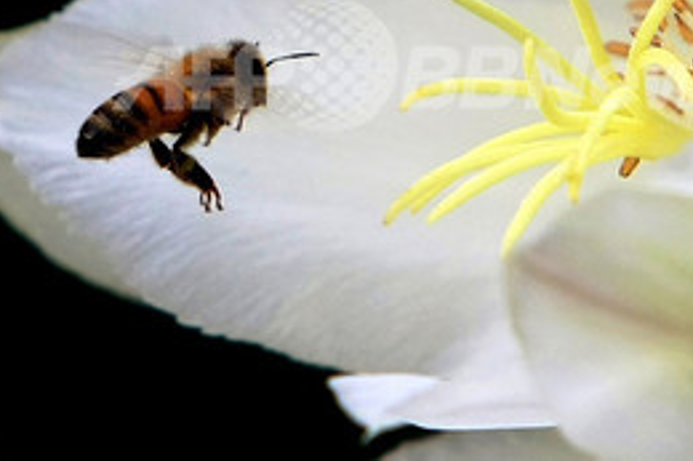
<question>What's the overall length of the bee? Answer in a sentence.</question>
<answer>The object referred to as the bee is roughly 1.6 cm long.</answer>
